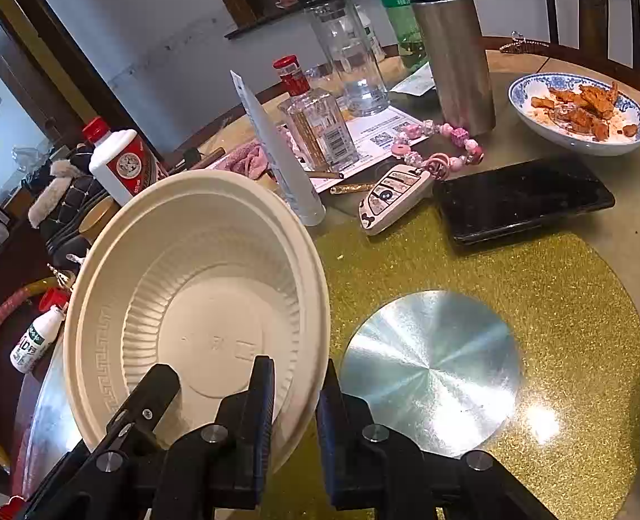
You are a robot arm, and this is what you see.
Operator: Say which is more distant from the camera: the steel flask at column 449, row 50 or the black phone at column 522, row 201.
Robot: The steel flask, it's more distant.
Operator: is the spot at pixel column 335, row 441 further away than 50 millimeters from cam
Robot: yes
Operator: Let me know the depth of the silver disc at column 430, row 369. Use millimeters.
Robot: It's roughly 204 millimeters from the lens.
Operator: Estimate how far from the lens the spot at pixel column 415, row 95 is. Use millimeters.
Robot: It's about 419 millimeters away.
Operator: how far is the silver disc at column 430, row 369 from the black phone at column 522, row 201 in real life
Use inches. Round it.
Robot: Straight line: 6 inches.
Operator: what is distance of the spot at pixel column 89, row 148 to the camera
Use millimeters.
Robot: Estimated at 525 millimeters.
